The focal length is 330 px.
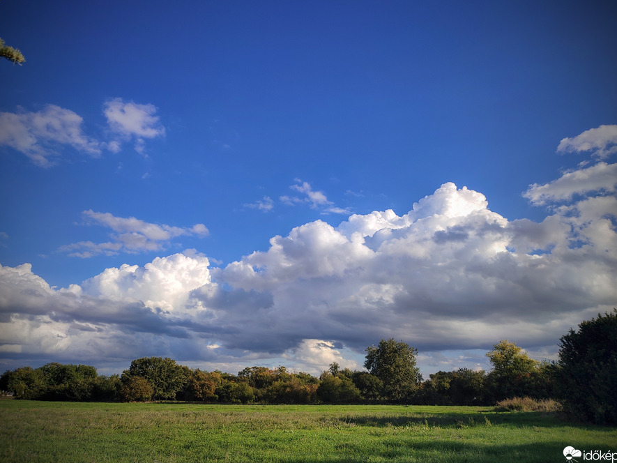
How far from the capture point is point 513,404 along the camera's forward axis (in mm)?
37514

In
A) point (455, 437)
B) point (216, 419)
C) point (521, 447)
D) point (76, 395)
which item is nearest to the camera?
point (521, 447)

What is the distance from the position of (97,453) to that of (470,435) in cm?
1900

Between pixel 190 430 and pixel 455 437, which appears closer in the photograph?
pixel 455 437

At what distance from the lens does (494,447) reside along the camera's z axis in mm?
14711

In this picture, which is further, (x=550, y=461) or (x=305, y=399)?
(x=305, y=399)

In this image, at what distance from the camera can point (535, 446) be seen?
14.0m

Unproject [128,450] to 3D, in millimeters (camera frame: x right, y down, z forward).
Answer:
(-8877, 10799, 16399)

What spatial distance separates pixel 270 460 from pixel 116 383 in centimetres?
7492

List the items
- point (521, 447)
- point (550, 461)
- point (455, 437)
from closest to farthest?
point (550, 461), point (521, 447), point (455, 437)

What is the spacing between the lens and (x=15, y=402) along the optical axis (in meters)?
53.2

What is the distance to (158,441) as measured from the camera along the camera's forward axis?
19.1 metres

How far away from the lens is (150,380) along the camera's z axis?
7634 cm

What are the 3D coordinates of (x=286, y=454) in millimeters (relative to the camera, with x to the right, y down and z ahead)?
(-997, 10156, 15263)

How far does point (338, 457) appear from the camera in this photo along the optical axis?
14355 millimetres

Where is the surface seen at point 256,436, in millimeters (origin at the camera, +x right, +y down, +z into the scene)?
(-3244, 12627, 20630)

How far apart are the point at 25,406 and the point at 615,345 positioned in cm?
6259

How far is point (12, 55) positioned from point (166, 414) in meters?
37.2

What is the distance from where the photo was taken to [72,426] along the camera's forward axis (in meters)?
24.1

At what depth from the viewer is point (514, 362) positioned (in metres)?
66.7

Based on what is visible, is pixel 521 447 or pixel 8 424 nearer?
pixel 521 447

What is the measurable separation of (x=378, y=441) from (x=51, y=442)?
57.8ft

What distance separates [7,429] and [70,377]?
223ft
